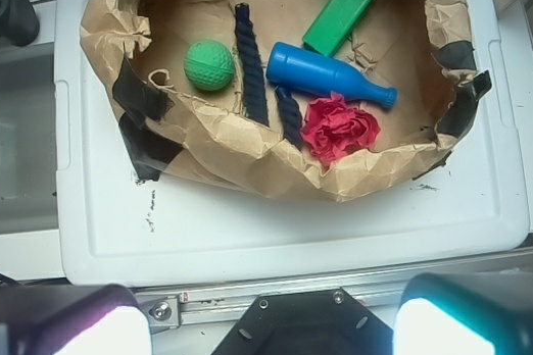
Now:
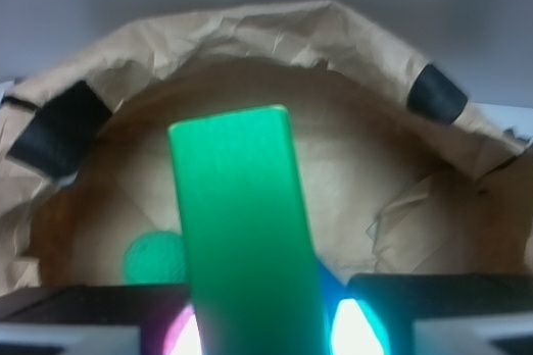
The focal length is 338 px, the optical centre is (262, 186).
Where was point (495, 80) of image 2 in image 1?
out of view
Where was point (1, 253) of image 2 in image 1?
[127, 10]
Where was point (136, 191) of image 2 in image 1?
[182, 31]
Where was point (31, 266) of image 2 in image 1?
[143, 20]
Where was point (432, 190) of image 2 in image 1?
[385, 2]
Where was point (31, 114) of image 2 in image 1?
out of view
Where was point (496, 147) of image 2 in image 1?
out of view
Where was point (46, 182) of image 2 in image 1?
out of view
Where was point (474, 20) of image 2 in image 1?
out of view
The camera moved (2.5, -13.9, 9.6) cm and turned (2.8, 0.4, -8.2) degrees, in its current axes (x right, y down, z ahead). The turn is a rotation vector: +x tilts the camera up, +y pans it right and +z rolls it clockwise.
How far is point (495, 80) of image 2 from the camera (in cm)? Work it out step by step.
Same point in image 1: out of view, so can't triangulate
Estimated depth ≈ 18.9 cm
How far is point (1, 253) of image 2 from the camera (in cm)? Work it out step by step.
Same point in image 1: (127, 10)
Lens distortion: too large to triangulate
Estimated depth ≈ 11.8 cm
